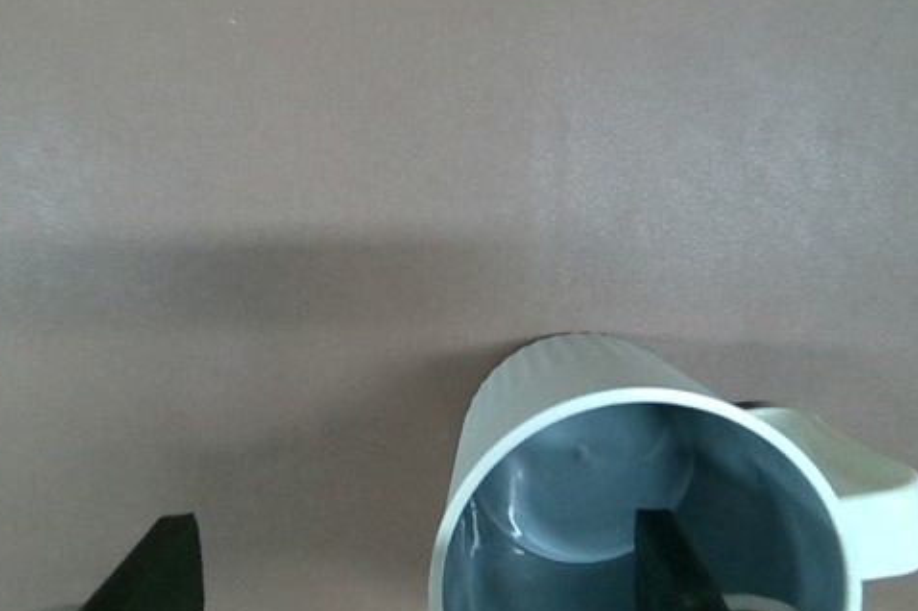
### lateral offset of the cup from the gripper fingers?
48 mm right

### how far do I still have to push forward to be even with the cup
62 mm

